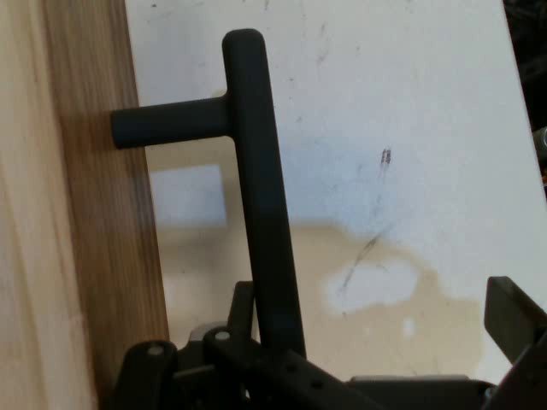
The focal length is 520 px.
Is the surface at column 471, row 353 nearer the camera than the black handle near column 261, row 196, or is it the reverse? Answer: The black handle near column 261, row 196.
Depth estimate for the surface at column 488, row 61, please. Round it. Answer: 10 inches.
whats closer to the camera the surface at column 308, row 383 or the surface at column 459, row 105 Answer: The surface at column 308, row 383.
